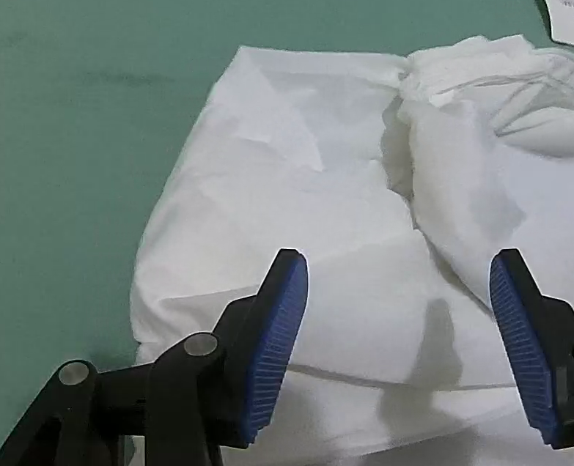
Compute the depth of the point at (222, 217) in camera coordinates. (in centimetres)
About 15.7 cm
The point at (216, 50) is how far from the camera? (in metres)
About 0.206 m
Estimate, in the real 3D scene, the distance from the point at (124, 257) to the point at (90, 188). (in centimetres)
About 3.3 cm
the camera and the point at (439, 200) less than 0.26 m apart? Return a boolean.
True
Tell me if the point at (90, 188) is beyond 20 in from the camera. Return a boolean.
False
